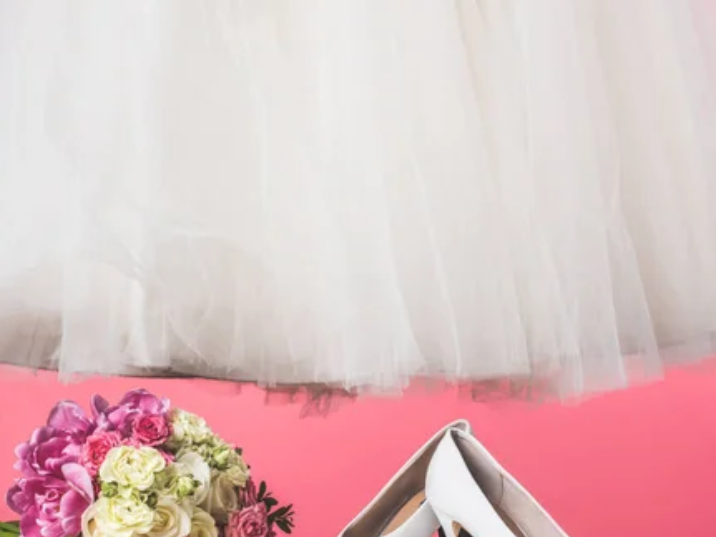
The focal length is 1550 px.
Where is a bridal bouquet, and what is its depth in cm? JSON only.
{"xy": [135, 514], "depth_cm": 133.4}
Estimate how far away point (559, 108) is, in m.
1.254
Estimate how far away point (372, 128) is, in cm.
124.8
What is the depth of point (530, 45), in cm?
125.6
